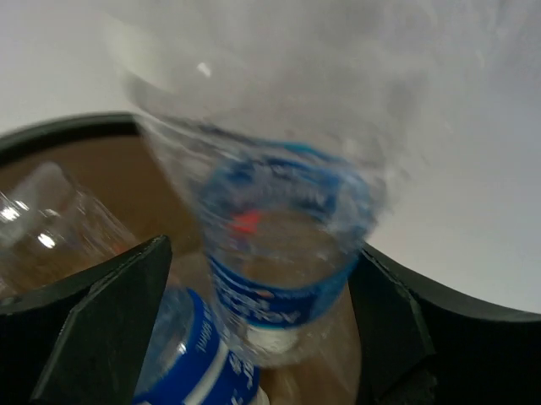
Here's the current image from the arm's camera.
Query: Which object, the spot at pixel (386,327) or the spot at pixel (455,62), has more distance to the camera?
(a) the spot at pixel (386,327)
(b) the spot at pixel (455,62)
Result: b
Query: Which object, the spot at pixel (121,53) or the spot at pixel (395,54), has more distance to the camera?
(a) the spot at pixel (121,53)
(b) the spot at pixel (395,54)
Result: a
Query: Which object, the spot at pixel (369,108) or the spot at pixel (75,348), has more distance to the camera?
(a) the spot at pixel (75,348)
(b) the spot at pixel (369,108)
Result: b
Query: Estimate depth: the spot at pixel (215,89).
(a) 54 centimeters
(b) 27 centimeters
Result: b
